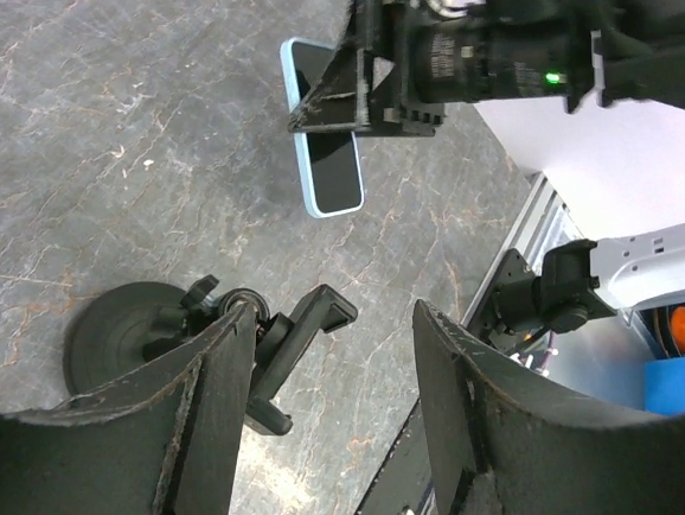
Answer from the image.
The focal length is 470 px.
Q1. Depth of pixel column 303, row 453 from the viewer?
A1. approx. 40.4 cm

Q2. what is distance of pixel column 409, row 476 to the camera
A2. approx. 46.0 cm

Q3. So how far away from us is pixel column 416, row 113 in this picture?
A3. approx. 34.7 cm

Q4. the depth at pixel column 263, row 476?
A4. approx. 37.9 cm

Q5. If I'm looking through this camera, how far away is pixel column 354, row 129?
A5. approx. 33.6 cm

Q6. How far off is pixel column 117, row 338 from whoever took this picture?
A6. approx. 33.4 cm

Q7. How far would I have to move to get from pixel column 318, row 496 to pixel column 354, row 129 in a straight line?
A7. approx. 30.7 cm

Q8. Find the real distance, not the image one, between pixel column 117, row 338 and pixel column 263, row 476.
A8. approx. 16.1 cm

